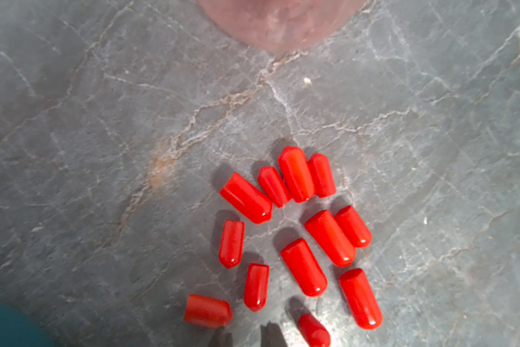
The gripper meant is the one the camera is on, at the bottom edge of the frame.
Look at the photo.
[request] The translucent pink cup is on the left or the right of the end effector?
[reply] right
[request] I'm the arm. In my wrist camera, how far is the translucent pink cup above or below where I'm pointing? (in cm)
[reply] up 10.5
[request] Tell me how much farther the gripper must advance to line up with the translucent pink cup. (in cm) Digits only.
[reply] 8.2
